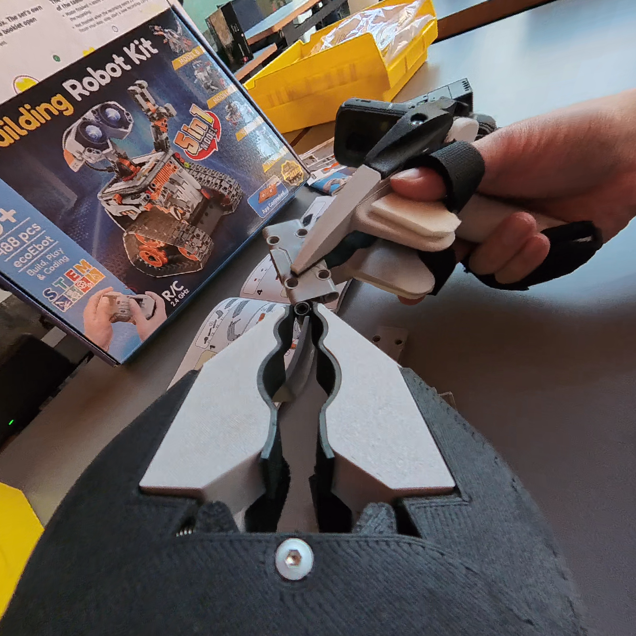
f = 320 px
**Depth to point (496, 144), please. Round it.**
Approximately 6 inches.

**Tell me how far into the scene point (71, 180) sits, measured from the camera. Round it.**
Approximately 11 inches.

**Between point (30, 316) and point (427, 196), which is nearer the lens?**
Point (427, 196).

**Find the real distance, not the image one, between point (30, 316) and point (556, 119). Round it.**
Approximately 141 inches.

